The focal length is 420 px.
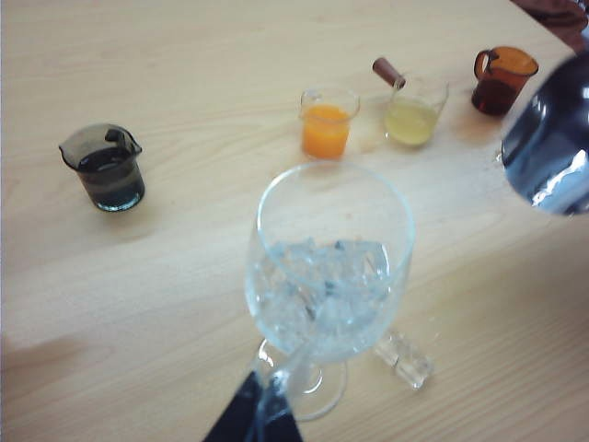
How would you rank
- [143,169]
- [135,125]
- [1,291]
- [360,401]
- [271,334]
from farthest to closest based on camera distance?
1. [135,125]
2. [143,169]
3. [1,291]
4. [360,401]
5. [271,334]

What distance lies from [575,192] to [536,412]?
0.562 ft

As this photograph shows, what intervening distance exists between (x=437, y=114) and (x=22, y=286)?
0.446 m

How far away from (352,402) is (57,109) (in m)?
0.438

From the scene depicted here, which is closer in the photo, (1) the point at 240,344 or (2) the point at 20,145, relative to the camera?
(1) the point at 240,344

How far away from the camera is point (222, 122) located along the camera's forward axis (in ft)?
1.583

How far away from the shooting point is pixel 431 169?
0.466 m

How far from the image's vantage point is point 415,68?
0.574m

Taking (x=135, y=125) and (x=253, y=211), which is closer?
(x=253, y=211)

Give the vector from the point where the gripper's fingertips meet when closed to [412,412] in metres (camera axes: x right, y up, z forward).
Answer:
(0.093, -0.106, 0.224)

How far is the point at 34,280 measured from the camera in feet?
1.162

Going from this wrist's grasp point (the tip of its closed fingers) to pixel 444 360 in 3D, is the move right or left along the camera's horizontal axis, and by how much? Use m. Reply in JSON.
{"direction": "right", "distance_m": 0.125}

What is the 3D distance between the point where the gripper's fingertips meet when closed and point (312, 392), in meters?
0.244

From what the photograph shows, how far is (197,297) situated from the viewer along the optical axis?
0.357 m

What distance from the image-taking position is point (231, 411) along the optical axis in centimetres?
8.1

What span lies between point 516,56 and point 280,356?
44.7 centimetres

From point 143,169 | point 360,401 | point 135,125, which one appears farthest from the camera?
point 135,125

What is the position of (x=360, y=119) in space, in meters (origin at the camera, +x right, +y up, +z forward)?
(0.070, 0.125, 0.505)

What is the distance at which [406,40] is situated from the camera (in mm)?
612

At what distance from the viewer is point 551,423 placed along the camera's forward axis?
1.056 feet

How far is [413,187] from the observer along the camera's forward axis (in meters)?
0.450

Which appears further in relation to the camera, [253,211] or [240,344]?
[253,211]

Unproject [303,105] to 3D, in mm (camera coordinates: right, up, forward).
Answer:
(1, 124, 442)

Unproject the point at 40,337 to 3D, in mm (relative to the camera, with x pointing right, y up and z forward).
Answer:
(-204, -90, 327)

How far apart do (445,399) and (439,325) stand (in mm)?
60

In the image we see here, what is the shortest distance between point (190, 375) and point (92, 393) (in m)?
0.070

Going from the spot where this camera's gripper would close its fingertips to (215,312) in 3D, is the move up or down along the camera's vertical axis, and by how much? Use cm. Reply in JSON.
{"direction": "down", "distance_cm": 3.8}
